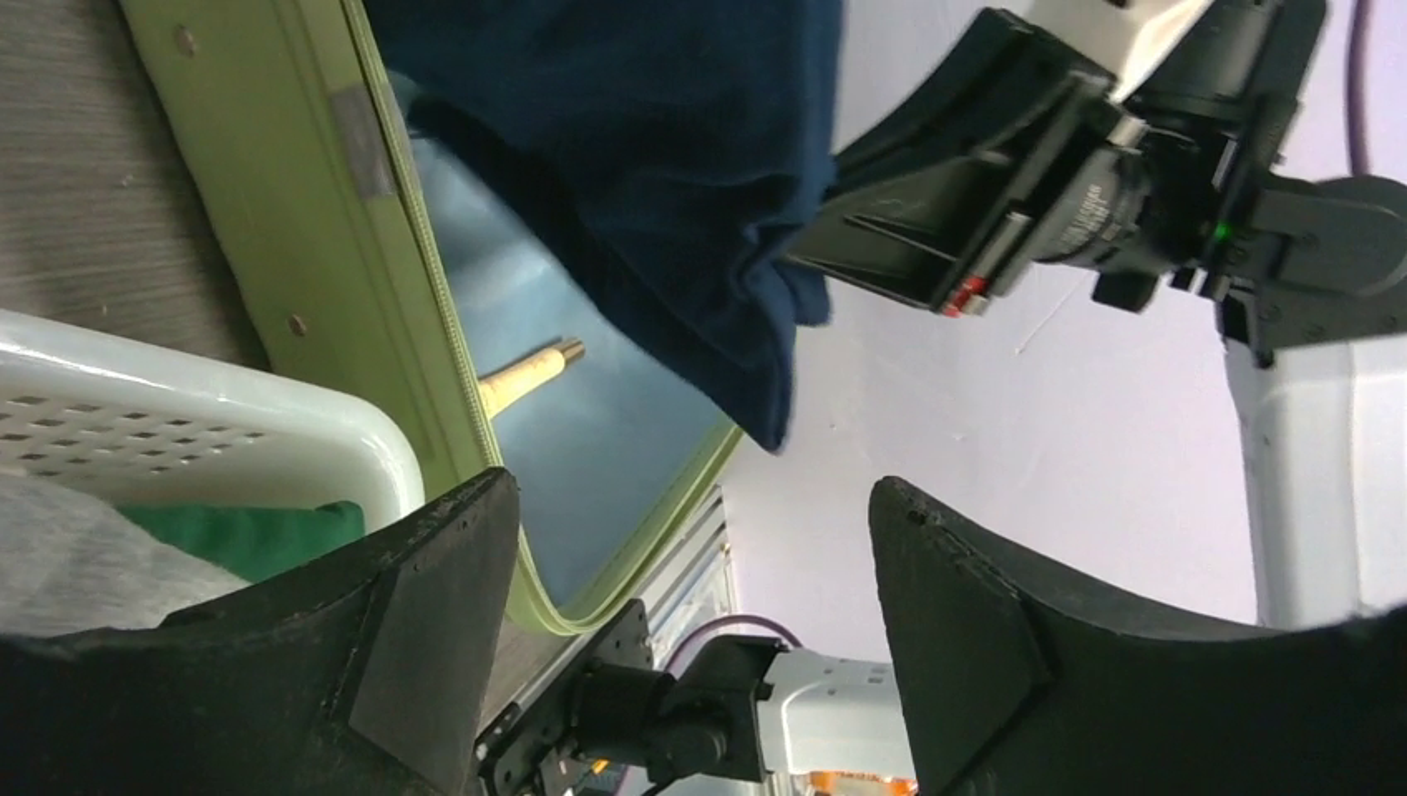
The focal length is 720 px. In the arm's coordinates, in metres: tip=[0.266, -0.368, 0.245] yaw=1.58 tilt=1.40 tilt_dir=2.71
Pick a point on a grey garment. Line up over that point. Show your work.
Grey garment: pixel (90, 576)
Going straight down, the gripper lands at: (257, 507)
Error right in the image ~ -0.058 m
Error up in the image ~ -0.017 m
Image right, in the arm's axes = (cos(yaw), sin(yaw)) = (cos(1.58), sin(1.58)) = (-0.009, 1.000)
Image up, in the arm's axes = (-sin(yaw), cos(yaw)) = (-1.000, -0.009)
Move = error right * image right + error up * image up = -0.058 * (-0.009, 1.000) + (-0.017) * (-1.000, -0.009) = (0.018, -0.058) m
New position = tip + move = (0.266, -0.368) + (0.018, -0.058) = (0.284, -0.426) m
Length of the move = sqrt(0.018**2 + (-0.058)**2) = 0.061 m
Lined up before moving (within 0.02 m)? 0.061 >= 0.02, so no
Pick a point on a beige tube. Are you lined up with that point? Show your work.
Beige tube: pixel (540, 365)
Going straight down, the gripper lands at: (257, 507)
Error right in the image ~ 0.230 m
Error up in the image ~ 0.110 m
Image right, in the arm's axes = (cos(yaw), sin(yaw)) = (cos(1.58), sin(1.58)) = (-0.009, 1.000)
Image up, in the arm's axes = (-sin(yaw), cos(yaw)) = (-1.000, -0.009)
Move = error right * image right + error up * image up = 0.230 * (-0.009, 1.000) + 0.110 * (-1.000, -0.009) = (-0.112, 0.229) m
New position = tip + move = (0.266, -0.368) + (-0.112, 0.229) = (0.154, -0.139) m
Length of the move = sqrt((-0.112)**2 + 0.229**2) = 0.255 m
Lined up (within 0.02 m)? 0.255 >= 0.02, so no
